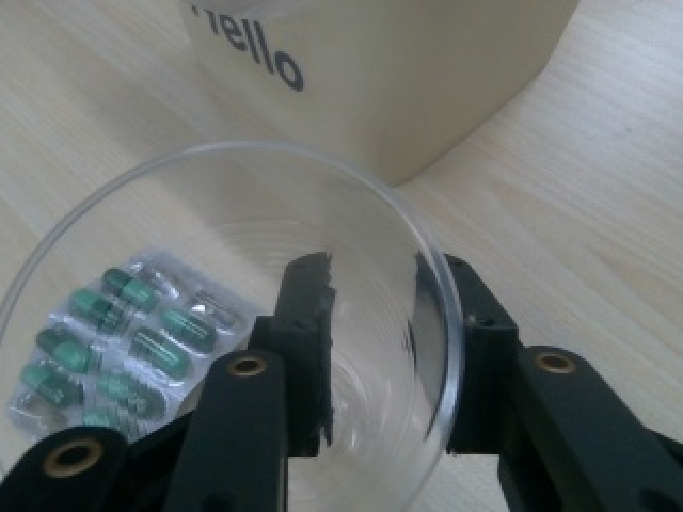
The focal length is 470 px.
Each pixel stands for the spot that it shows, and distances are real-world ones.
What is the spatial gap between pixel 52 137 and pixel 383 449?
19.8 cm

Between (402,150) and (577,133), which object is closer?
(402,150)

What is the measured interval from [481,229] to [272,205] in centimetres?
8.4

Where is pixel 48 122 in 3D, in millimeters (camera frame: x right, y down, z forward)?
(-138, -63, 214)

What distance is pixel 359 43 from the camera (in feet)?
0.434

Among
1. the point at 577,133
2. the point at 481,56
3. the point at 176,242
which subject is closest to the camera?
the point at 481,56

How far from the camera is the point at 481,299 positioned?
8.3 centimetres

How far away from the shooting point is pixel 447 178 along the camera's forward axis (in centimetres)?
19.7

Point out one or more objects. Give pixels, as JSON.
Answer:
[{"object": "clear plastic cup", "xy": [92, 235]}]

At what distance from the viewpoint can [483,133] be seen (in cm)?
20.8

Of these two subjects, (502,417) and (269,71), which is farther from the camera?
(269,71)

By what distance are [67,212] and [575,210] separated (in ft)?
0.685

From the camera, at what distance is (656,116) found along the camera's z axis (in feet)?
0.696

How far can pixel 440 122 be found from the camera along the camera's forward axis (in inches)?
6.94

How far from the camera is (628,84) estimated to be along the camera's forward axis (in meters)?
0.222

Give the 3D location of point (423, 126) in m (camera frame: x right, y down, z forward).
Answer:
(0.030, -0.047, 0.170)

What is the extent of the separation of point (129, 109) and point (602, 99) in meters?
0.223

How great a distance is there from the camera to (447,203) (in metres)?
0.191
